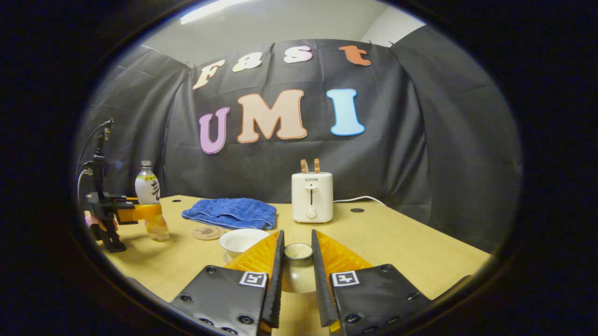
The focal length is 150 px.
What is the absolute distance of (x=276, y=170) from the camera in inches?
30.35

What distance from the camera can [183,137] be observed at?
82.9cm

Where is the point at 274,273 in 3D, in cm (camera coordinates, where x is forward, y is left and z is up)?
(7.1, 1.4, -7.2)

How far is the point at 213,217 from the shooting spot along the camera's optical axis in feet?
1.293

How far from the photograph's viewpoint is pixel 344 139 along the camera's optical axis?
0.713 m

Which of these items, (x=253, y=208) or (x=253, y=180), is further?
(x=253, y=180)

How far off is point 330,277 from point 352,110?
81.0 cm

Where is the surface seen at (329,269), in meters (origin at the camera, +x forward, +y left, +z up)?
(0.077, -0.020, -0.073)

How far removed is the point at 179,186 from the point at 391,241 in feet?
3.839

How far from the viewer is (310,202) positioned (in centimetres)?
44.0

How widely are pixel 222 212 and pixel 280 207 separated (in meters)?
0.305

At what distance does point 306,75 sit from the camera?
73.3 centimetres

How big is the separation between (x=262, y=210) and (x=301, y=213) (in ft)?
0.423

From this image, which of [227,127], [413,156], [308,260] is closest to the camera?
[308,260]

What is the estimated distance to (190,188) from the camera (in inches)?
32.47

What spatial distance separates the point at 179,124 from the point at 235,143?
58.7 cm

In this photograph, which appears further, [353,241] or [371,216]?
[371,216]

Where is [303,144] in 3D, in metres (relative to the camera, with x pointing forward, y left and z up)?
(0.751, -0.030, 0.154)

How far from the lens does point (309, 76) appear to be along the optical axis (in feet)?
2.397

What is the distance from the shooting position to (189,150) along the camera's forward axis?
2.748ft

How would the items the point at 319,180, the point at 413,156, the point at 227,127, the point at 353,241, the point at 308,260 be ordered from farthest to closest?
the point at 227,127
the point at 413,156
the point at 319,180
the point at 353,241
the point at 308,260

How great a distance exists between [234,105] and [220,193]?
62.3cm

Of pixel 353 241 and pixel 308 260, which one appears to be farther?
pixel 353 241
